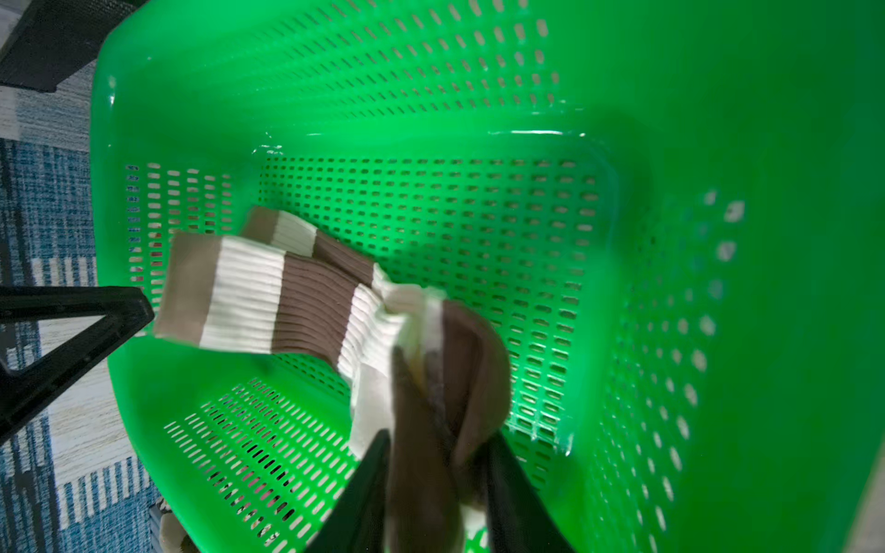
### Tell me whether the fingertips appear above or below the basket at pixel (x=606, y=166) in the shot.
The fingertips appear below the basket at pixel (x=606, y=166) in the shot.

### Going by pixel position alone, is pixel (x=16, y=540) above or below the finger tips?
Pixel (x=16, y=540) appears below the finger tips in the picture.

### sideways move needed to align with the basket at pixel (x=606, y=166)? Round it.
It comes to 3 inches to the right.

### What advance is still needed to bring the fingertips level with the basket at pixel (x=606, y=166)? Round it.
3 inches from the fingertips.

